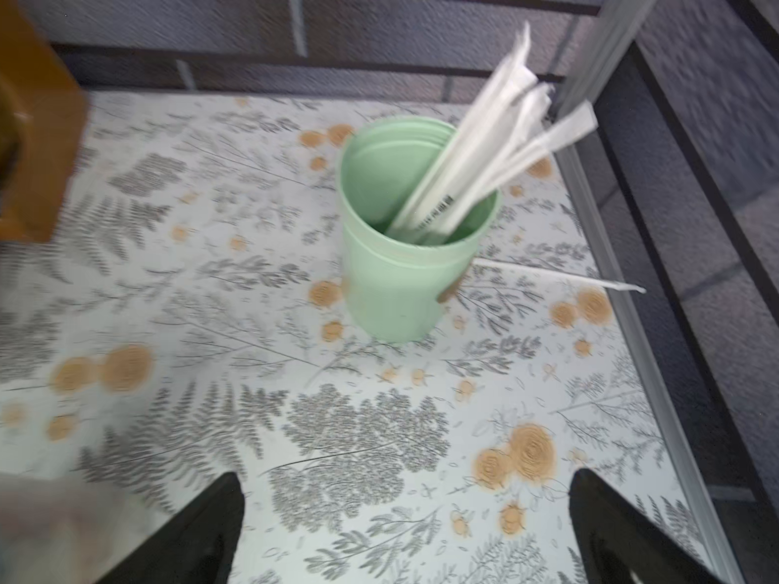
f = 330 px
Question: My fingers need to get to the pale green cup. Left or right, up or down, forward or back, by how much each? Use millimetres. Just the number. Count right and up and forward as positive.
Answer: (-6, +2, +143)

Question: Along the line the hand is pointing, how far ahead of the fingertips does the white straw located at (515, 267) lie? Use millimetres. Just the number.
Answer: 291

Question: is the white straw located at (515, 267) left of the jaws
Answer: No

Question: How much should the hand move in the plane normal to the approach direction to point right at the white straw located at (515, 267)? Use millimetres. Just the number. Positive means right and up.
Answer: (+125, -50)

